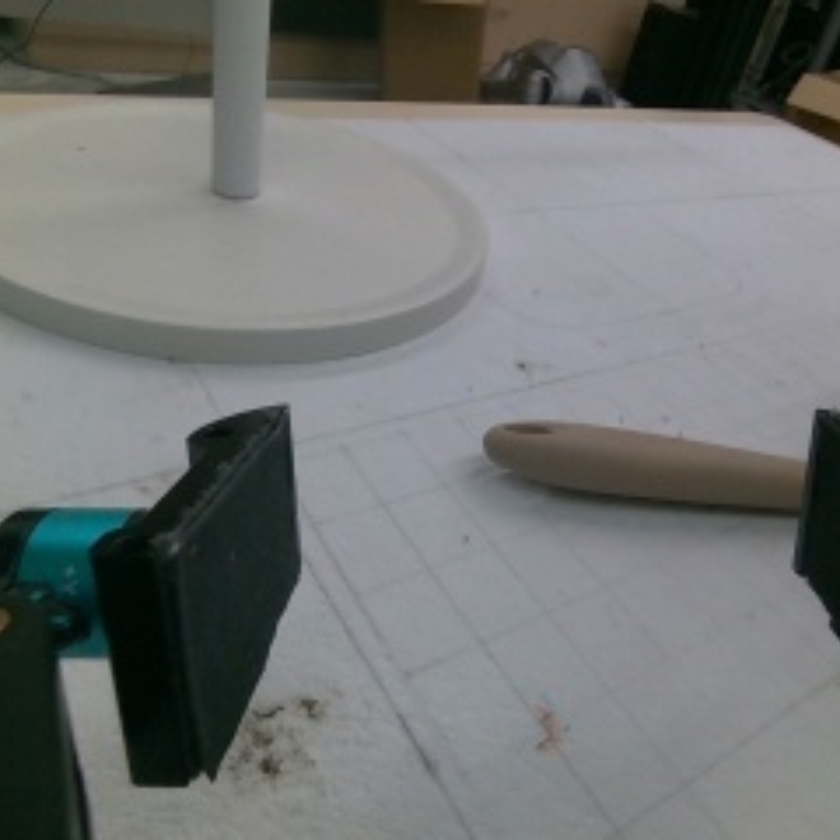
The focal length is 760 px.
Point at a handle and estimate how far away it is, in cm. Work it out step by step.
Position in the image: (572, 456)
Endpoints: (640, 495), (647, 436)
Size in the image = √((647 - 640)² + (495 - 436)²) = 59 px
True size ≈ 1.7 cm
Depth = focal length · true size / size in the image = 760 · 1.7 / 59 = 21.9 cm
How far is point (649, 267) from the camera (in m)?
0.364
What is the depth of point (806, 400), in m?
0.294
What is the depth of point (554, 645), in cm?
17.9
